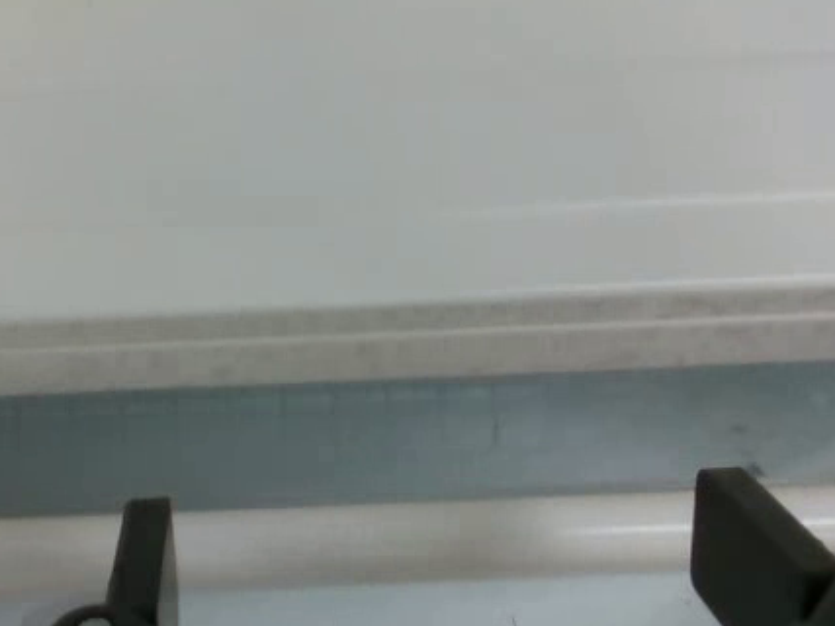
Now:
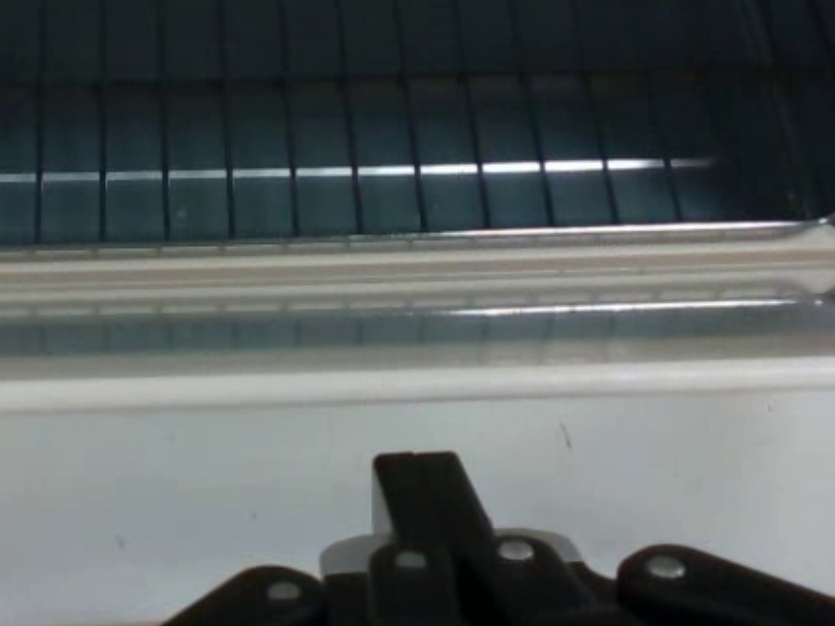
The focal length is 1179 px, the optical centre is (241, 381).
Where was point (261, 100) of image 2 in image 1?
hidden
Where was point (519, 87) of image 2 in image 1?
hidden
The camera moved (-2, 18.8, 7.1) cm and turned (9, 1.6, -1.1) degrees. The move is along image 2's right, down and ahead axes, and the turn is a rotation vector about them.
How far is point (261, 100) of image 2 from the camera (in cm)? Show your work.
Match in image 1: hidden, so can't triangulate
Depth by eye ≈ 50.0 cm
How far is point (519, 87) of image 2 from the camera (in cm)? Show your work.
Match in image 1: hidden, so can't triangulate
Depth by eye ≈ 50.2 cm
